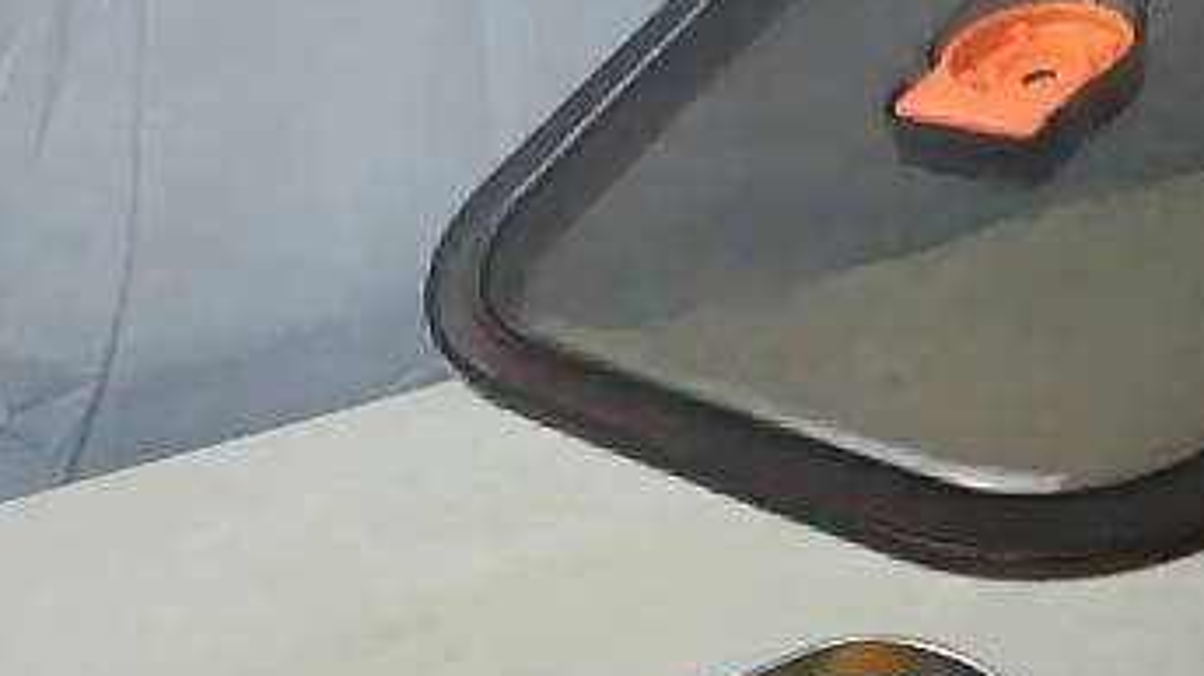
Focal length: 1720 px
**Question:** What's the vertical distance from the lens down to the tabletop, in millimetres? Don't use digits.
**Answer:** three hundred fifty-nine millimetres

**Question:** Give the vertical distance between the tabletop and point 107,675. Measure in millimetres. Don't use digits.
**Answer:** zero millimetres

